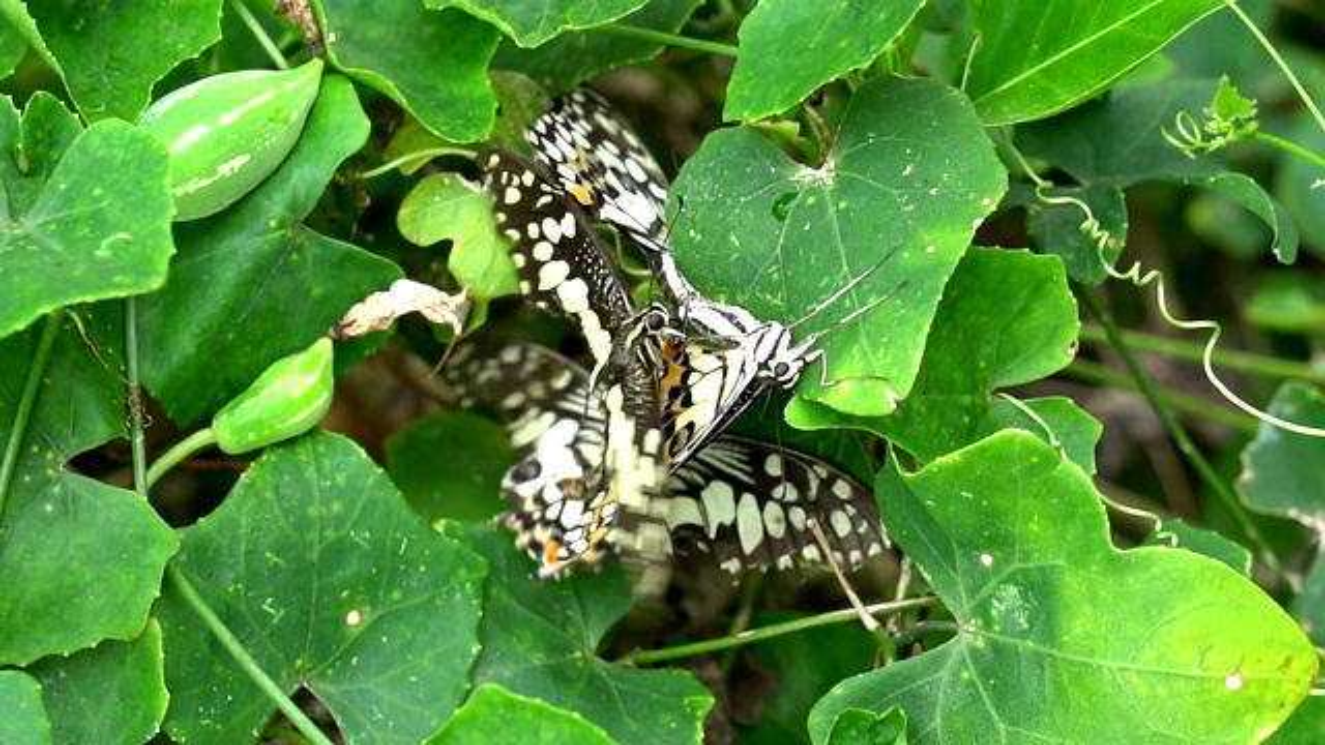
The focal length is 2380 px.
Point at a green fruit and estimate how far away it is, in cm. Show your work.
Pixel: (230, 133)
Endpoints: (170, 176), (321, 65)
Size in the image = sqrt((321 - 170)**2 + (176 - 65)**2) = 187 px
Actual size ~ 3.1 cm
Depth = focal length * actual size / size in the image = 2380 * 3.1 / 187 = 39.5 cm
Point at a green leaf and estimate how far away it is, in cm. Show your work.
Pixel: (259, 276)
Endpoints: (168, 408), (363, 114)
Size in the image = sqrt((363 - 168)**2 + (408 - 114)**2) = 353 px
Actual size ~ 6.0 cm
Depth = focal length * actual size / size in the image = 2380 * 6.0 / 353 = 40.5 cm
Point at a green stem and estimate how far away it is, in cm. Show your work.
Pixel: (775, 632)
Endpoints: (617, 661), (936, 599)
Size in the image = sqrt((936 - 617)**2 + (661 - 599)**2) = 325 px
Actual size ~ 5.8 cm
Depth = focal length * actual size / size in the image = 2380 * 5.8 / 325 = 42.5 cm
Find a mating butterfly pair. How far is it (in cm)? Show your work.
Pixel: (651, 379)
Endpoints: (535, 127), (738, 570)
Size in the image = sqrt((738 - 535)**2 + (570 - 127)**2) = 487 px
Actual size ~ 8.5 cm
Depth = focal length * actual size / size in the image = 2380 * 8.5 / 487 = 41.5 cm
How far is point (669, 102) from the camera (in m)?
0.538
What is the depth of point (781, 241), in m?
0.388
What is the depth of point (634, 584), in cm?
42.3
